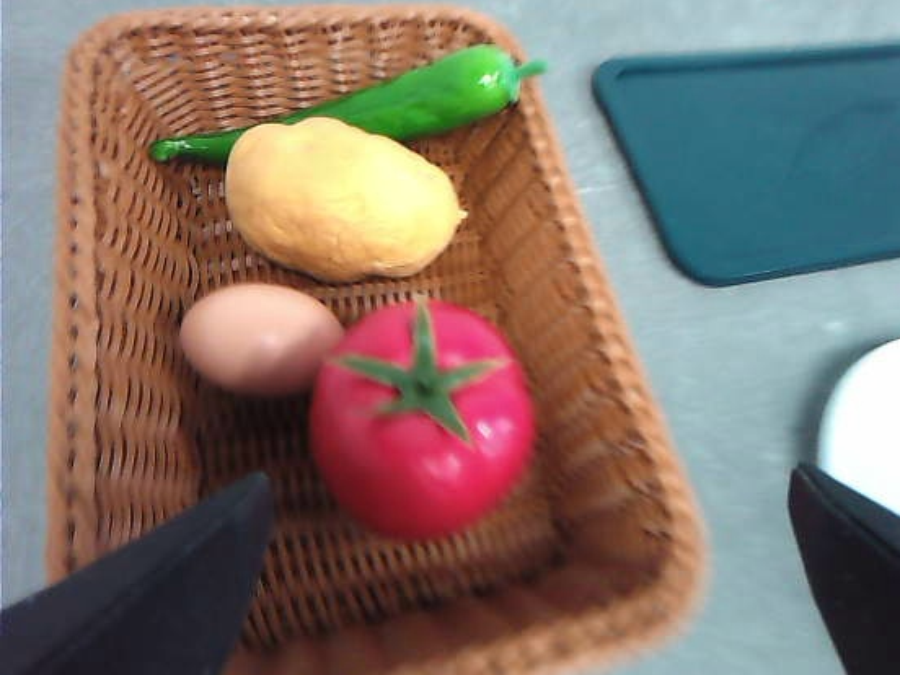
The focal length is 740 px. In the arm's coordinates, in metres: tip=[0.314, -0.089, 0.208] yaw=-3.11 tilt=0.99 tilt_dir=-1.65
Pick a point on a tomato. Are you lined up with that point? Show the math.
Tomato: at (421, 423)
Spot straight below the gripper: (479, 643)
Gap right in the image ≈ -0.022 m
Gap up in the image ≈ 0.061 m
Image right, in the arm's axes = (cos(yaw), sin(yaw)) = (cos(-3.11), sin(-3.11)) = (-1.000, -0.032)
Image up, in the arm's axes = (-sin(yaw), cos(yaw)) = (0.032, -1.000)
Move = gap right × image right + gap up × image up = -0.022 × (-1.000, -0.032) + 0.061 × (0.032, -1.000) = (0.024, -0.060) m
Goal = tip + move = (0.314, -0.089) + (0.024, -0.060) = (0.338, -0.149) m
Length of the move = √(0.024² + (-0.060)²) = 0.065 m
Lined up (within 0.02 m)? 0.065 ≥ 0.02, so no
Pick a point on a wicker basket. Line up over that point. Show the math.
Wicker basket: at (605, 393)
Spot straight below the gripper: (479, 643)
Gap right in the image ≈ 0.046 m
Gap up in the image ≈ 0.091 m
Image right, in the arm's axes = (cos(yaw), sin(yaw)) = (cos(-3.11), sin(-3.11)) = (-1.000, -0.032)
Image up, in the arm's axes = (-sin(yaw), cos(yaw)) = (0.032, -1.000)
Move = gap right × image right + gap up × image up = 0.046 × (-1.000, -0.032) + 0.091 × (0.032, -1.000) = (-0.043, -0.092) m
Goal = tip + move = (0.314, -0.089) + (-0.043, -0.092) = (0.271, -0.181) m
Length of the move = √((-0.043)² + (-0.092)²) = 0.102 m
Already lined up (within 0.02 m)? 0.102 ≥ 0.02, so no
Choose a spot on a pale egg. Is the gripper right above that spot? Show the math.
Pale egg: at (258, 336)
Spot straight below the gripper: (479, 643)
Gap right in the image ≈ -0.085 m
Gap up in the image ≈ 0.105 m
Image right, in the arm's axes = (cos(yaw), sin(yaw)) = (cos(-3.11), sin(-3.11)) = (-1.000, -0.032)
Image up, in the arm's axes = (-sin(yaw), cos(yaw)) = (0.032, -1.000)
Move = gap right × image right + gap up × image up = -0.085 × (-1.000, -0.032) + 0.105 × (0.032, -1.000) = (0.088, -0.102) m
Goal = tip + move = (0.314, -0.089) + (0.088, -0.102) = (0.402, -0.191) m
Length of the move = √(0.088² + (-0.102)²) = 0.135 m
Lined up (within 0.02 m)? 0.135 ≥ 0.02, so no
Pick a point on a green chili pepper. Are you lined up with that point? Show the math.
Green chili pepper: at (375, 106)
Spot straight below the gripper: (479, 643)
Gap right in the image ≈ -0.055 m
Gap up in the image ≈ 0.226 m
Image right, in the arm's axes = (cos(yaw), sin(yaw)) = (cos(-3.11), sin(-3.11)) = (-1.000, -0.032)
Image up, in the arm's axes = (-sin(yaw), cos(yaw)) = (0.032, -1.000)
Move = gap right × image right + gap up × image up = -0.055 × (-1.000, -0.032) + 0.226 × (0.032, -1.000) = (0.062, -0.224) m
Goal = tip + move = (0.314, -0.089) + (0.062, -0.224) = (0.376, -0.313) m
Length of the move = √(0.062² + (-0.224)²) = 0.232 m
Lined up (within 0.02 m)? 0.232 ≥ 0.02, so no
